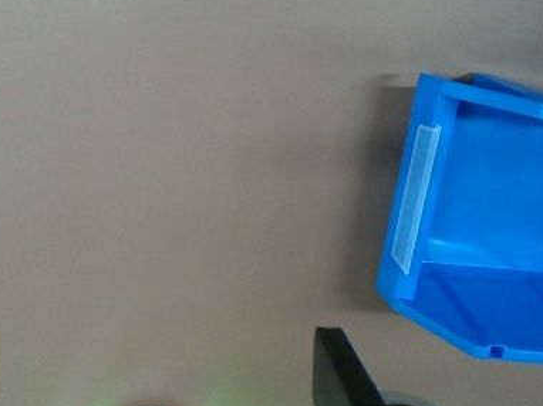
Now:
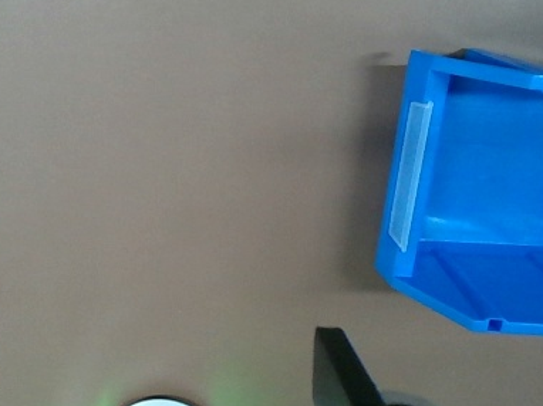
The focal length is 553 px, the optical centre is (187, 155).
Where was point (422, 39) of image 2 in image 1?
[431, 61]
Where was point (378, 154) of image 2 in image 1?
[383, 174]
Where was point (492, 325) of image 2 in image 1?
[494, 352]
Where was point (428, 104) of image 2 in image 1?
[436, 128]
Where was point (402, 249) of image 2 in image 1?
[405, 271]
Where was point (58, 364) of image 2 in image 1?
[53, 374]
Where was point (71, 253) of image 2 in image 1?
[70, 263]
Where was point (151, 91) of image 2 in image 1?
[157, 104]
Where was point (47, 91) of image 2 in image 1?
[53, 100]
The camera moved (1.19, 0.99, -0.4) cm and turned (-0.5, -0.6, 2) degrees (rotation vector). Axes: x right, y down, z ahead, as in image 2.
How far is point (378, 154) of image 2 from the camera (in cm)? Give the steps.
In image 1: (383, 174)
Lens distortion: small
Corrected for the turn = (383, 174) rotated by (0.5, 0.6, -2) degrees = (390, 162)
Shift in x = 390 - 378 = 12 px
Pixels from centre = 390 - 187 = 203 px
Depth = (focal length * move right - pixels from centre * move ahead) / shift = (553 * 1.19 - 203 * (-0.4)) / 12 = (658.07 - (-81.2)) / 12 = 739.27 / 12 = 61.6 cm
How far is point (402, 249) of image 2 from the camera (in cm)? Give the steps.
In image 1: (405, 271)
Lens distortion: small
Corrected for the turn = (405, 271) rotated by (0.5, 0.6, -2) degrees = (415, 259)
Shift in x = 415 - 402 = 13 px
Pixels from centre = 415 - 187 = 228 px
Depth = (focal length * move right - pixels from centre * move ahead) / shift = (553 * 1.19 - 228 * (-0.4)) / 13 = (658.07 - (-91.2)) / 13 = 749.27 / 13 = 57.6 cm
